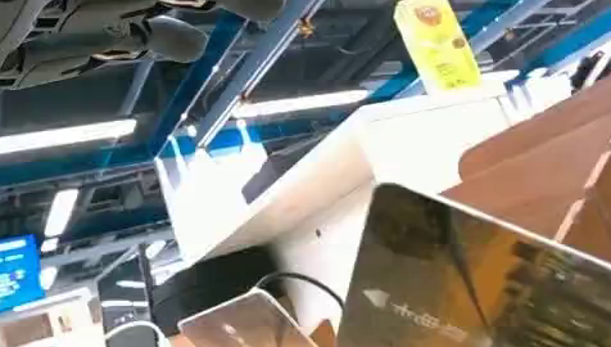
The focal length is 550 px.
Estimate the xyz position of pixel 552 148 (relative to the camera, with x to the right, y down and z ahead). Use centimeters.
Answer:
(9.2, -0.9, 21.1)

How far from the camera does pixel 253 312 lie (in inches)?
5.55

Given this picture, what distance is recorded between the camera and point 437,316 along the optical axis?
91mm

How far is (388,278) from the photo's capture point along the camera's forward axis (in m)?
0.091

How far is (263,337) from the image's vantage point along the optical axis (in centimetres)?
14.6

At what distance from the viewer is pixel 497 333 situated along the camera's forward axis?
86 millimetres

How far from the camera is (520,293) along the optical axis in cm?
7.8

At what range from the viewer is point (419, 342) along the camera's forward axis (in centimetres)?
9.8

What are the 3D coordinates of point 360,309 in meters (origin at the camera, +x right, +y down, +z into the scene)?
(0.010, 0.025, 0.101)

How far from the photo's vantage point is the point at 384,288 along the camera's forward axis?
93 mm

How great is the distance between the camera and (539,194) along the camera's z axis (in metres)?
0.216

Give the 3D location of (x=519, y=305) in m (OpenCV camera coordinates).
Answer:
(0.031, 0.019, 0.079)
